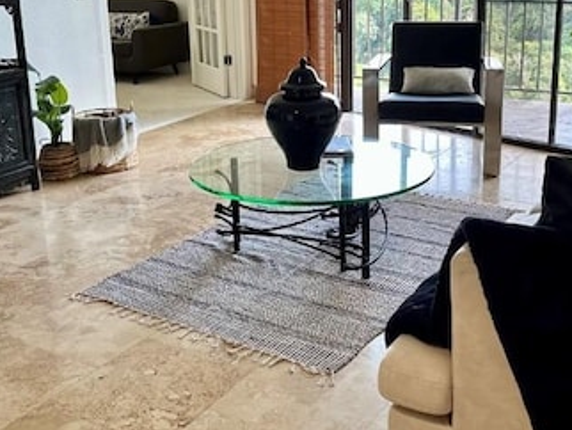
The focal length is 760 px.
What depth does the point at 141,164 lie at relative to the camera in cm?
467

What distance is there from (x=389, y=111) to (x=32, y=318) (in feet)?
7.33

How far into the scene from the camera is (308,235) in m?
3.40

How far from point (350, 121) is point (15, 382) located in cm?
352

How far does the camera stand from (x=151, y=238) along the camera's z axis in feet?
11.5

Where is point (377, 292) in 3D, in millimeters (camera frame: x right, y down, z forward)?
(345, 286, 2890)

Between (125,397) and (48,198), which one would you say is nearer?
(125,397)

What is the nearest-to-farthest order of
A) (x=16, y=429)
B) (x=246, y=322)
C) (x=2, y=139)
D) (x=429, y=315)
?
(x=429, y=315)
(x=16, y=429)
(x=246, y=322)
(x=2, y=139)

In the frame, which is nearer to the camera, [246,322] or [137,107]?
[246,322]

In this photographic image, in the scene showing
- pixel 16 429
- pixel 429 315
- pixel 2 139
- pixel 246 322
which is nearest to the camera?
pixel 429 315

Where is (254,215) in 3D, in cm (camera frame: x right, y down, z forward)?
(-15, 0, 371)

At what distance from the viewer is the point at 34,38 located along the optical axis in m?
4.50

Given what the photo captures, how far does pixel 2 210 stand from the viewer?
3.93 metres

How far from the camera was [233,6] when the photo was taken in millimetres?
6021

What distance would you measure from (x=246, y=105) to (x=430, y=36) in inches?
77.9

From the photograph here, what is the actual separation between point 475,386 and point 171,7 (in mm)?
6287

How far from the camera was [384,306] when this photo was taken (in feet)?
9.13

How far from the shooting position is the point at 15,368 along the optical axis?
8.24 ft

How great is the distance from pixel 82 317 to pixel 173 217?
3.33 ft

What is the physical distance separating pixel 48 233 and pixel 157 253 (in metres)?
0.63

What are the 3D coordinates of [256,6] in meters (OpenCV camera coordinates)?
(-0.23, -1.65, 5.89)

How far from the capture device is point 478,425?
1729mm
